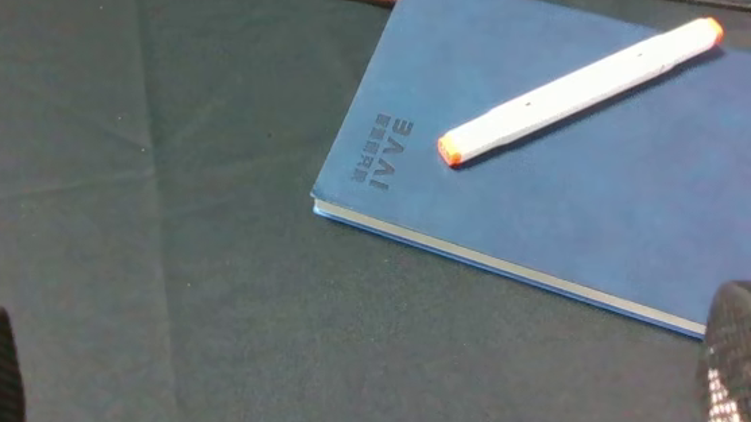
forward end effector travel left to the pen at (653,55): 10.7 in
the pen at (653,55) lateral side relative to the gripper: right
